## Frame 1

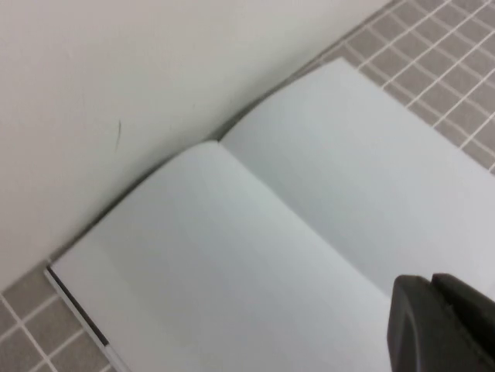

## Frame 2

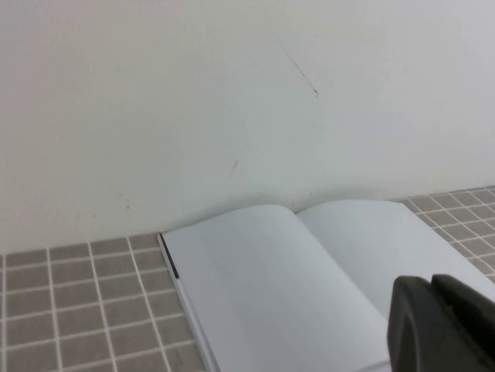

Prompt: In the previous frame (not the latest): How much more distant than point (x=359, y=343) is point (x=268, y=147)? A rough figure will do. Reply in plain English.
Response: Relative to point (x=359, y=343), point (x=268, y=147) is further back by 121 millimeters.

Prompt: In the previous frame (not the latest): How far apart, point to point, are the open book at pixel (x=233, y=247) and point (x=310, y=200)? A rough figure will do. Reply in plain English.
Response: The estimated distance from point (x=310, y=200) to the open book at pixel (x=233, y=247) is 100 millimeters.

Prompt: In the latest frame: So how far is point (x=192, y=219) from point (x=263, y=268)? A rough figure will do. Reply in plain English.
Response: Measured point to point, point (x=192, y=219) and point (x=263, y=268) are 124 millimeters apart.

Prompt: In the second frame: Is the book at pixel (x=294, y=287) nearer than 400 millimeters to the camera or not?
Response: no

